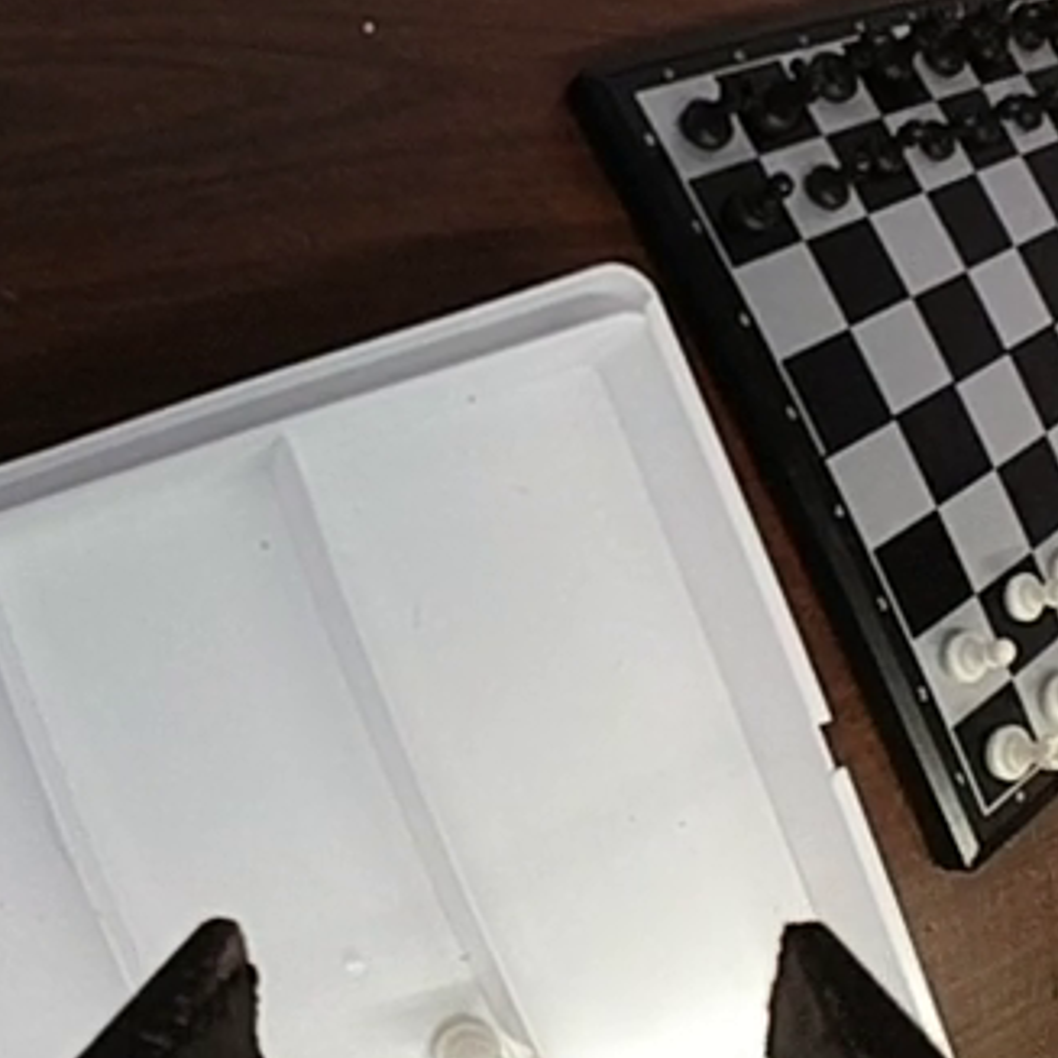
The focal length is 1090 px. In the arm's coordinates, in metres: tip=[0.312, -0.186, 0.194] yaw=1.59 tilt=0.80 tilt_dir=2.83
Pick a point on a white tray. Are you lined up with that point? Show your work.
White tray: pixel (386, 655)
Where the gripper would land, going straight down: (291, 837)
Gap right in the picture ≈ 0.024 m
Gap up in the picture ≈ 0.048 m
Picture right, in the arm's axes = (cos(yaw), sin(yaw)) = (cos(1.59), sin(1.59)) = (-0.019, 1.000)
Picture up, in the arm's axes = (-sin(yaw), cos(yaw)) = (-1.000, -0.019)
Move = gap right * picture right + gap up * picture up = 0.024 * (-0.019, 1.000) + 0.048 * (-1.000, -0.019) = (-0.048, 0.023) m
Target = tip + move = (0.312, -0.186) + (-0.048, 0.023) = (0.264, -0.163) m
Distance to move = sqrt((-0.048)^2 + 0.023^2) = 0.053 m
Lined up (within 0.02 m)? 0.053 >= 0.02, so no
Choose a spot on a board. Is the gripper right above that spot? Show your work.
Board: pixel (969, 351)
Where the gripper would land, going straight down: (291, 837)
Gap right in the picture ≈ 0.218 m
Gap up in the picture ≈ 0.152 m
Picture right, in the arm's axes = (cos(yaw), sin(yaw)) = (cos(1.59), sin(1.59)) = (-0.019, 1.000)
Picture up, in the arm's axes = (-sin(yaw), cos(yaw)) = (-1.000, -0.019)
Move = gap right * picture right + gap up * picture up = 0.218 * (-0.019, 1.000) + 0.152 * (-1.000, -0.019) = (-0.156, 0.215) m
Target = tip + move = (0.312, -0.186) + (-0.156, 0.215) = (0.156, 0.029) m
Distance to move = sqrt((-0.156)^2 + 0.215^2) = 0.266 m
Lined up (within 0.02 m)? 0.266 >= 0.02, so no
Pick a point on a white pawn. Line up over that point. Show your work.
White pawn: pixel (969, 655)
Where the gripper would land, going straight down: (291, 837)
Gap right in the picture ≈ 0.202 m
Gap up in the picture ≈ 0.048 m
Picture right, in the arm's axes = (cos(yaw), sin(yaw)) = (cos(1.59), sin(1.59)) = (-0.019, 1.000)
Picture up, in the arm's axes = (-sin(yaw), cos(yaw)) = (-1.000, -0.019)
Move = gap right * picture right + gap up * picture up = 0.202 * (-0.019, 1.000) + 0.048 * (-1.000, -0.019) = (-0.052, 0.201) m
Target = tip + move = (0.312, -0.186) + (-0.052, 0.201) = (0.260, 0.015) m
Distance to move = sqrt((-0.052)^2 + 0.201^2) = 0.208 m
Lined up to begin with (within 0.02 m)? 0.208 >= 0.02, so no
